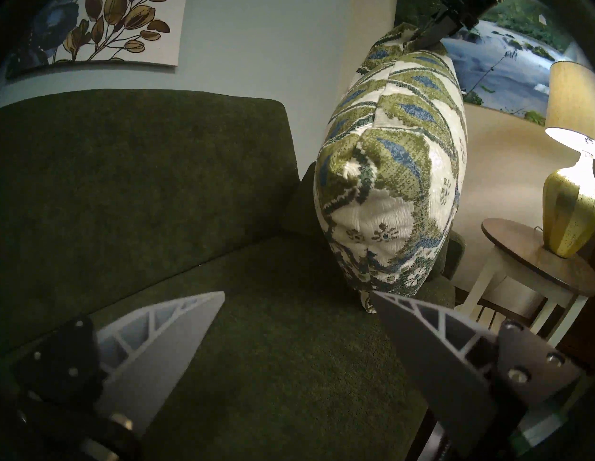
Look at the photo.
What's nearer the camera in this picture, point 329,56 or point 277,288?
point 277,288

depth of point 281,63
110.6 cm

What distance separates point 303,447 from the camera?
24.3 cm

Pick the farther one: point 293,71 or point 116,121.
point 293,71

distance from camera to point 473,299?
85.1 cm

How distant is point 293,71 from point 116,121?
108.8 cm

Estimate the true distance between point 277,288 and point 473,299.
84.6 cm

